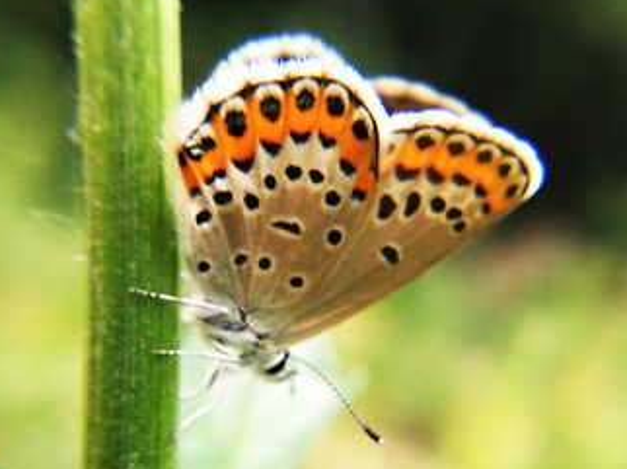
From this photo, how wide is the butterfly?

17 millimeters

